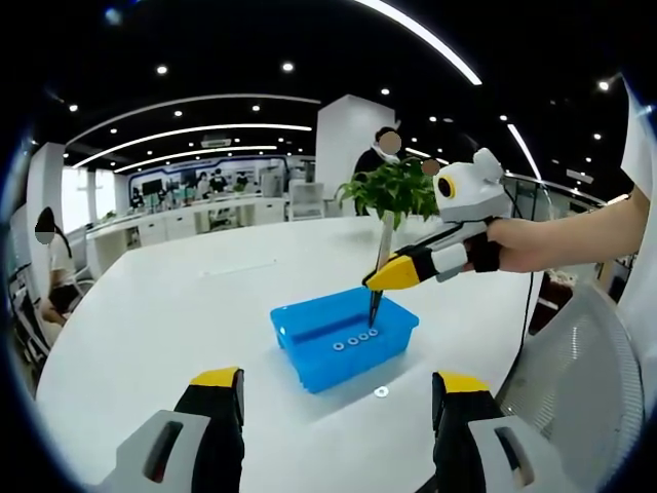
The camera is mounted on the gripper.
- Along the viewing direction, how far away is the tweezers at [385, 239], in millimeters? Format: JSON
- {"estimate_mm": 208}
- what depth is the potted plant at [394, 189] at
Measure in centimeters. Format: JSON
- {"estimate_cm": 67}
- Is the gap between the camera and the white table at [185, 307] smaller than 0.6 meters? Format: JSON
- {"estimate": true}
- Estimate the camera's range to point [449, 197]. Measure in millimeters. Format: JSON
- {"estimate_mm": 207}
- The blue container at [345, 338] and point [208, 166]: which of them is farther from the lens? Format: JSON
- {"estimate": "point [208, 166]"}
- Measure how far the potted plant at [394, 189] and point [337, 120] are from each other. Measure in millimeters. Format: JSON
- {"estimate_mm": 3031}
